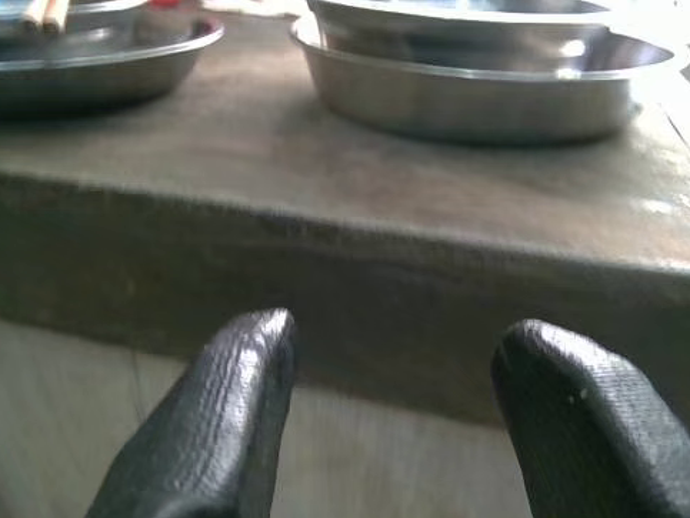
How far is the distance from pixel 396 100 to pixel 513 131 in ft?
0.164

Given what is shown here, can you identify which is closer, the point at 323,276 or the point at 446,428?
the point at 323,276

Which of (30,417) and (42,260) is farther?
(30,417)

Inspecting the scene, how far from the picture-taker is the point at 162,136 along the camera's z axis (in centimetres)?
25.7

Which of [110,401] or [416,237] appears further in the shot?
[110,401]

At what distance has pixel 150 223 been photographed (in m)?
0.209

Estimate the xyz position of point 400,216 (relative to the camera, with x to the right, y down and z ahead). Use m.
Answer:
(0.019, -0.014, 0.190)

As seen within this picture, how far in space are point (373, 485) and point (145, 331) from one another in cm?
13.3

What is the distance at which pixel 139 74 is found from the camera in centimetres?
27.2

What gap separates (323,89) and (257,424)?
0.768 ft

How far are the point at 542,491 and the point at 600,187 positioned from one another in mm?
165

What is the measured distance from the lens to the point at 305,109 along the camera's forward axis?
0.296 meters

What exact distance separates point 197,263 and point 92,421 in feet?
0.570

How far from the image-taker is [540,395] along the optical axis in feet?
0.262

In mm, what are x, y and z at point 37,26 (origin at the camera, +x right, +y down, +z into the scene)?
(-99, -75, 194)

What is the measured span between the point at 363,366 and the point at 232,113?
0.146 m

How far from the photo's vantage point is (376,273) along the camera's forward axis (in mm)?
190

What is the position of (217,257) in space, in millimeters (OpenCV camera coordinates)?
(-44, 0, 207)

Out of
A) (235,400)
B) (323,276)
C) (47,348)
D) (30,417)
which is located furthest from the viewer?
(30,417)

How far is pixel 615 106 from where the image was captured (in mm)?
242

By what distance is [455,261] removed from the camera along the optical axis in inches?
7.10

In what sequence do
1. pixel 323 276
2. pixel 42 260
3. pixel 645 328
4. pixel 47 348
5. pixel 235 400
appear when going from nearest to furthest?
pixel 235 400, pixel 645 328, pixel 323 276, pixel 42 260, pixel 47 348

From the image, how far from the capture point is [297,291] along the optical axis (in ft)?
0.666
